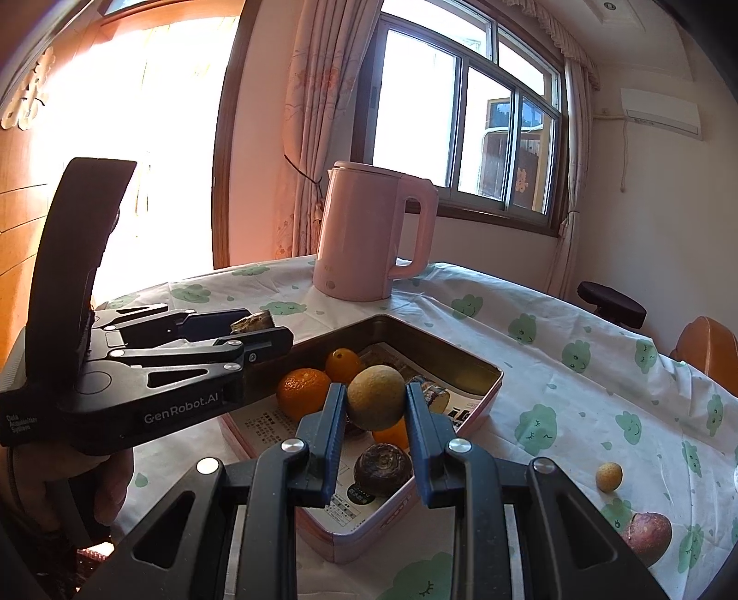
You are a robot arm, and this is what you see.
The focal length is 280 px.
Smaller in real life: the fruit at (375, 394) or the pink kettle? the fruit
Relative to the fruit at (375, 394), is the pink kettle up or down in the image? up
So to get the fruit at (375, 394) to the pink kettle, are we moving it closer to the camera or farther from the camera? farther
